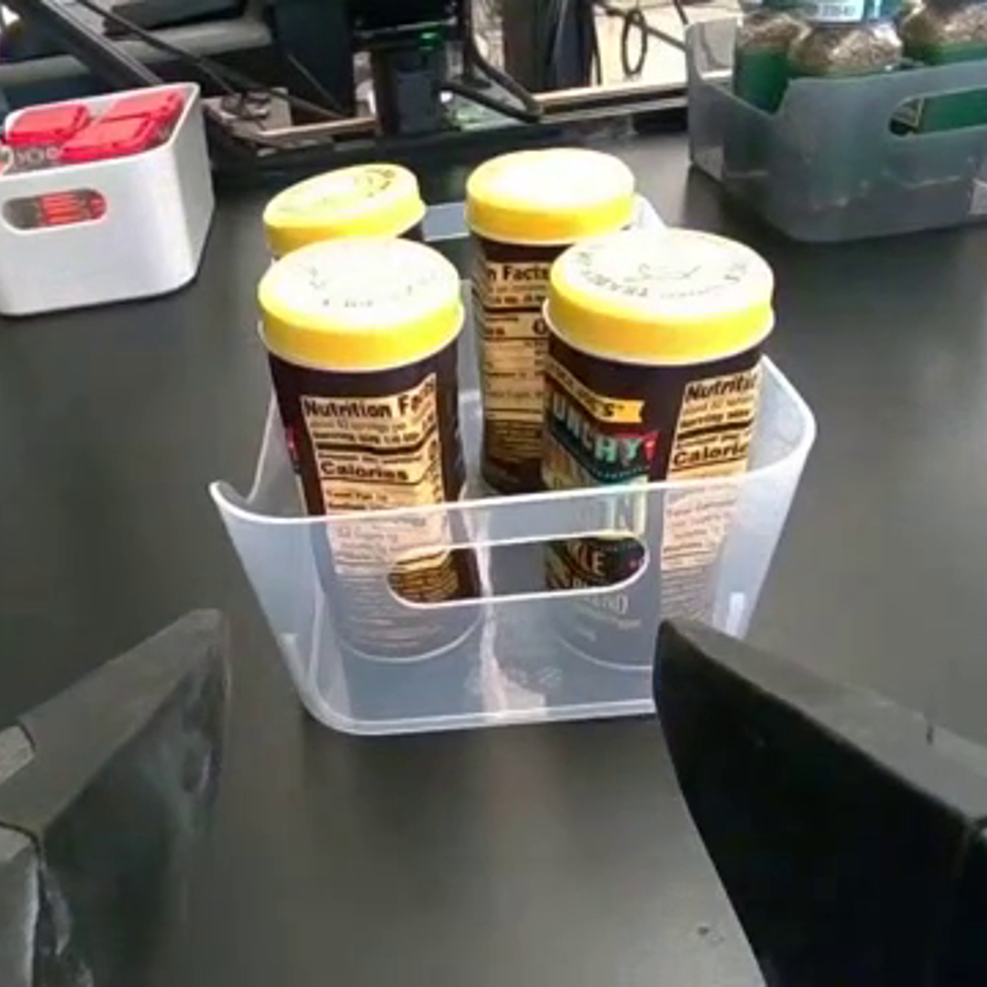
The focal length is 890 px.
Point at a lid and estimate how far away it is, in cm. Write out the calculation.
Pixel: (357, 297)
Endpoints: (259, 302), (459, 302)
Size in the image = 459 - 259 = 200 px
Actual size ≈ 4.9 cm
Distance = focal length × actual size / size in the image = 890 × 4.9 / 200 = 21.8 cm
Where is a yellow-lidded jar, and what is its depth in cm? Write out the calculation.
Pixel: (357, 201)
Endpoints: (263, 217), (421, 198)
Size in the image = √((421 - 263)² + (217 - 198)²) = 159 px
Actual size ≈ 4.9 cm
Distance = focal length × actual size / size in the image = 890 × 4.9 / 159 = 27.4 cm
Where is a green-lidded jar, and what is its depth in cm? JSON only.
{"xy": [771, 42], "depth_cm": 49.2}
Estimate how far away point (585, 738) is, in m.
0.258
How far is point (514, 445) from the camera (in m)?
0.311
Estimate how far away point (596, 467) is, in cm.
22.3
